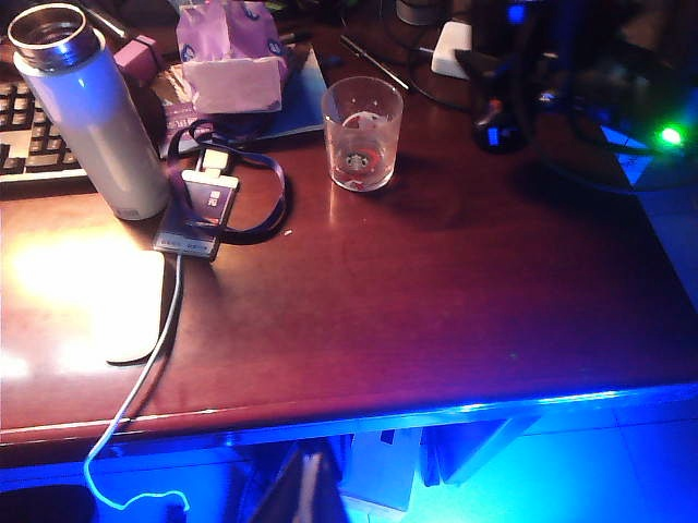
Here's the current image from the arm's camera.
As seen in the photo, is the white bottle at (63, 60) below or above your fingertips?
above
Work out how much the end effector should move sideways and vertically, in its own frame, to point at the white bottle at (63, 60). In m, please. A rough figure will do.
0.21 meters left, then 0.03 meters up
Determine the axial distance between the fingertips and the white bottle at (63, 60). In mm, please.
319 millimeters
